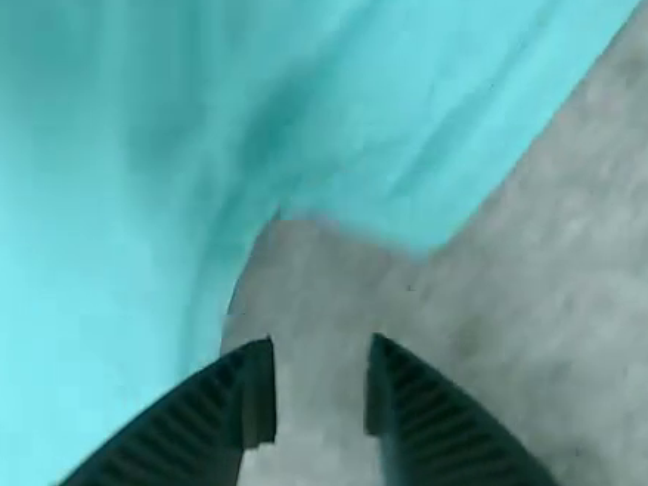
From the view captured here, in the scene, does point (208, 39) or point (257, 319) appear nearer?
point (208, 39)

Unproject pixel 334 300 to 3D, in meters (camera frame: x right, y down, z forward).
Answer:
(0.003, 0.016, 0.185)

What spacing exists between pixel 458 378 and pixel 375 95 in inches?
3.35

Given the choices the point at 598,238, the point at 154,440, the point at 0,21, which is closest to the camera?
the point at 154,440

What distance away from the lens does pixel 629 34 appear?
160 mm

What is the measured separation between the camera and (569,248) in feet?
0.588

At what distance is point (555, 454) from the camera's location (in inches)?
7.97

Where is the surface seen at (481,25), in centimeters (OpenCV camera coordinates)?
(3.7, -5.2, 16.0)

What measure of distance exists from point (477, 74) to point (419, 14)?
0.020 meters

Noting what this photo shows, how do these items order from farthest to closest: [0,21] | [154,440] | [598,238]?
[598,238], [0,21], [154,440]

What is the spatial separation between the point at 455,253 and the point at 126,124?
3.62 inches

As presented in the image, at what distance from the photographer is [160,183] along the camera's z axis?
6.77 inches

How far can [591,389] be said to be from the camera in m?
0.194

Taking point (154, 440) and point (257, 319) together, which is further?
point (257, 319)

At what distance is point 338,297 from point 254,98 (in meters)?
0.059

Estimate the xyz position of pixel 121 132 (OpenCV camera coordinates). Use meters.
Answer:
(-0.051, -0.028, 0.167)

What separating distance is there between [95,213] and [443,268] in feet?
0.308

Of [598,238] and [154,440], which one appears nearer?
[154,440]

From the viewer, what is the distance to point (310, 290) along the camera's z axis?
18.4cm

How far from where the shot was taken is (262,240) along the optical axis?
0.178 m

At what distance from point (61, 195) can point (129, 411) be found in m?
0.067

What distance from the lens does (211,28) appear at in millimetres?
159

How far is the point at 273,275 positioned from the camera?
0.182 metres
